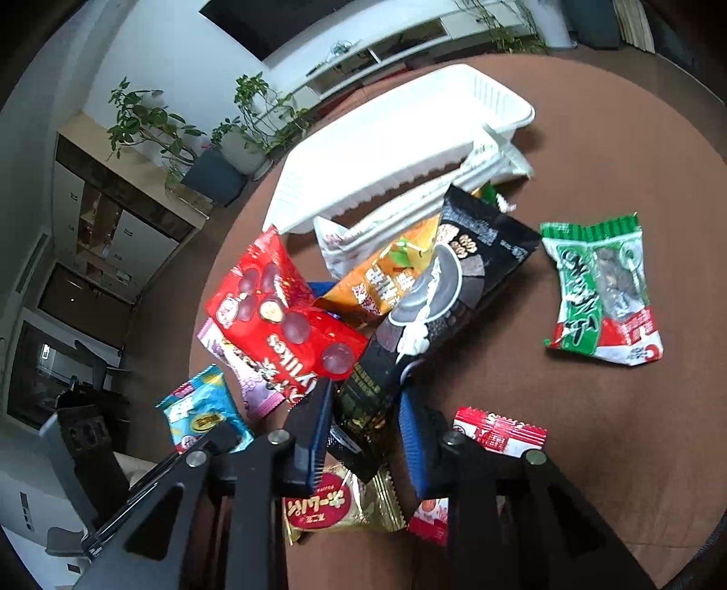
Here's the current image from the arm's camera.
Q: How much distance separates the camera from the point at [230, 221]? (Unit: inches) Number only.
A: 84.5
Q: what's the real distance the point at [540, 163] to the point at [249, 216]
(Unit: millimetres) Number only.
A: 428
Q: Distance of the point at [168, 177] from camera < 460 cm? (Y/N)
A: Y
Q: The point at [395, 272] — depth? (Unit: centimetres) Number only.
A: 15.6
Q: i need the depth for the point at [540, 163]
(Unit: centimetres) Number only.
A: 15.8
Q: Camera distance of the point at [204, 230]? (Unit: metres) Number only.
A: 2.613
